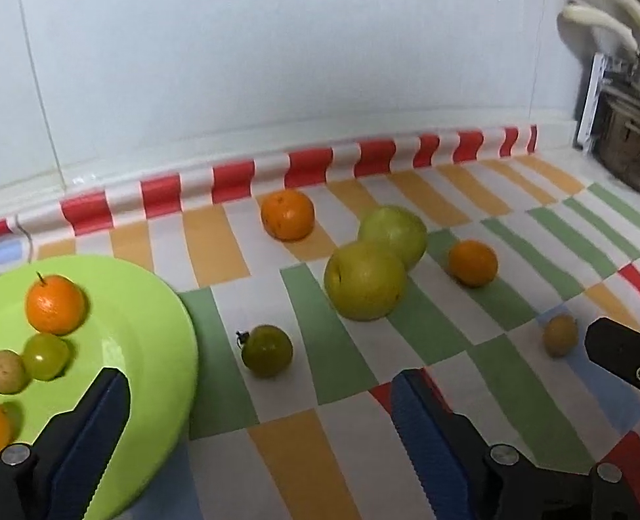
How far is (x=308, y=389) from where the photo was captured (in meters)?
0.214

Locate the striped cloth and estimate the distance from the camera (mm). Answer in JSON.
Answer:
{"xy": [310, 478], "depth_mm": 172}

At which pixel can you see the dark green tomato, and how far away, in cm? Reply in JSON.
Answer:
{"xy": [266, 350], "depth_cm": 20.9}

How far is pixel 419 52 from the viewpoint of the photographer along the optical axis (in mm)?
381

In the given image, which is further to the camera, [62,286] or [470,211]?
[470,211]

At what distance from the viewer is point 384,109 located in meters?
0.407

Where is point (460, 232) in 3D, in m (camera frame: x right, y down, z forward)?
(0.125, -0.025, 0.342)

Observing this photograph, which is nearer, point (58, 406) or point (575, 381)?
point (58, 406)

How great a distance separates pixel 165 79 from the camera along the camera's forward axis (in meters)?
0.298

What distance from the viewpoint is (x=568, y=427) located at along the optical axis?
19.1 centimetres

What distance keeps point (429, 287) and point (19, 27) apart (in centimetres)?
37.8

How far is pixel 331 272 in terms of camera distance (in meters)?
0.245

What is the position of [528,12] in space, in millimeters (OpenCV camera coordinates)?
(284, -316, 401)

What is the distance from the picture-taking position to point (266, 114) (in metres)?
0.357

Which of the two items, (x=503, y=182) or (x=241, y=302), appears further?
(x=503, y=182)

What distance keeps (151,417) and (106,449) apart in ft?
0.340

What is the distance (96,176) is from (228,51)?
0.163 meters

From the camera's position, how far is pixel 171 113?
31.9 cm

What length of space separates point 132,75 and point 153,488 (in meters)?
0.303
